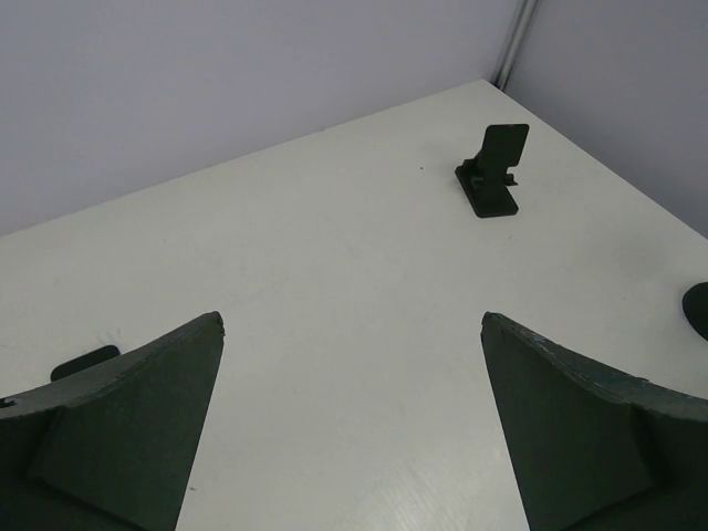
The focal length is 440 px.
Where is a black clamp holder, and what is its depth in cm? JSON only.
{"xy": [482, 176], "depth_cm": 66.3}
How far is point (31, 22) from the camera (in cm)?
43.4
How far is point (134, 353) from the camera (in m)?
0.104
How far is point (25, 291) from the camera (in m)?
0.531
